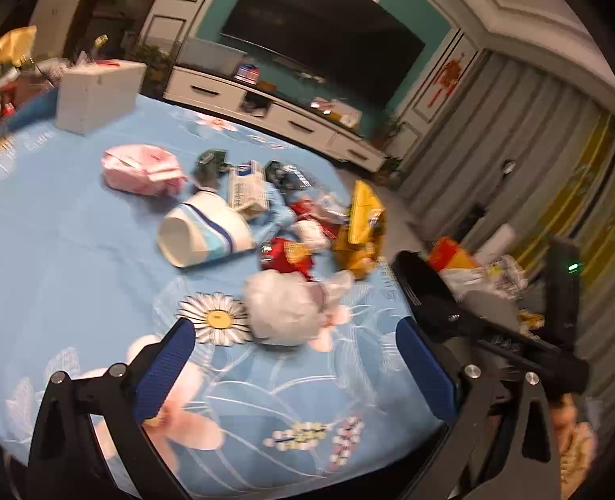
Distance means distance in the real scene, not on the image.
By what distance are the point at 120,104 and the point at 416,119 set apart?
2.708 meters

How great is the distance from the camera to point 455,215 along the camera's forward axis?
204.5 cm

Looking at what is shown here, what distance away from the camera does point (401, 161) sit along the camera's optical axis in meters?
2.563

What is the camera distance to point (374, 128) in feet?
7.334

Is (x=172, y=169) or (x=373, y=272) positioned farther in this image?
(x=373, y=272)

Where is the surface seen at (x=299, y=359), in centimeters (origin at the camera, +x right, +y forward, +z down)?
(-0.7, 21.7, 10.4)

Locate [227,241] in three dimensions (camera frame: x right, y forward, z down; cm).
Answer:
(-8.0, 23.6, -0.9)

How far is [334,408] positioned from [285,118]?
1967 millimetres

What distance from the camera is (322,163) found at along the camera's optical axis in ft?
2.170

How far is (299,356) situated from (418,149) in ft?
9.452

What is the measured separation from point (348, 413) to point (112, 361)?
21.0 centimetres

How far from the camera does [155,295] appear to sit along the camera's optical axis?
18.2cm

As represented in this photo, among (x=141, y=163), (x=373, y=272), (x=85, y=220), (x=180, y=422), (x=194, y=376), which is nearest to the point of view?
(x=180, y=422)

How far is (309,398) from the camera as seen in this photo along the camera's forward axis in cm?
19.1

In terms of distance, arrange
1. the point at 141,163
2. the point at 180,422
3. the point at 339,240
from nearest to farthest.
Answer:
the point at 180,422 → the point at 141,163 → the point at 339,240

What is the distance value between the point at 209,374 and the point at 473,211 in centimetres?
204.6

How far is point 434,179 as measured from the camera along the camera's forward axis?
231.3 cm

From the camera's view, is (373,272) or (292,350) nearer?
(292,350)

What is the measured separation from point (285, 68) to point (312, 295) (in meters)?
2.152

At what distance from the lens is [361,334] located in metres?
0.281

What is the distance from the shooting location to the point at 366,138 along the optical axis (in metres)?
2.283

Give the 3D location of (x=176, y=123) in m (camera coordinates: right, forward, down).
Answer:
(-0.281, 0.425, -0.276)

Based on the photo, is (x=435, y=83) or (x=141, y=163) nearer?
(x=141, y=163)
